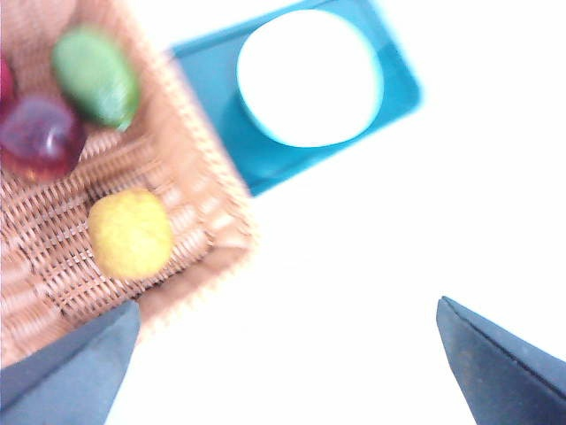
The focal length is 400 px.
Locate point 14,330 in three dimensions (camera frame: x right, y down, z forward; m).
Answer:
(-0.188, 0.080, 0.274)

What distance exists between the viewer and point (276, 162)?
40.6 centimetres

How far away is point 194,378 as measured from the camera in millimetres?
345

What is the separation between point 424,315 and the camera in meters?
0.42

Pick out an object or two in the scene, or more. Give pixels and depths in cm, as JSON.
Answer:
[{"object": "yellow-brown fruit", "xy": [129, 233], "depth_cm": 29.5}, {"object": "wicker basket", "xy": [53, 229], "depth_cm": 32.9}]

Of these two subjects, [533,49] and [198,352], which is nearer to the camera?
[198,352]

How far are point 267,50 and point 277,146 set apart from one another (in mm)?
91

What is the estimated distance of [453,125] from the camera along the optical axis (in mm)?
482

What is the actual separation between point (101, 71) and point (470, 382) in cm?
32.0

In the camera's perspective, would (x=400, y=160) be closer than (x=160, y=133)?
No

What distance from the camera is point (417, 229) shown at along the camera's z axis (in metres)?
0.44

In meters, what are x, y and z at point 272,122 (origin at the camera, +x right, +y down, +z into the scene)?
(-0.016, -0.084, 0.374)

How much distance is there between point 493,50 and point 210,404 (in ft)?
1.75

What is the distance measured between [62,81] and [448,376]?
440mm

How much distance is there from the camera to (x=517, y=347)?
0.09 metres

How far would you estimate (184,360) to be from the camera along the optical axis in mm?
346

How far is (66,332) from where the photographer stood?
30.9 cm
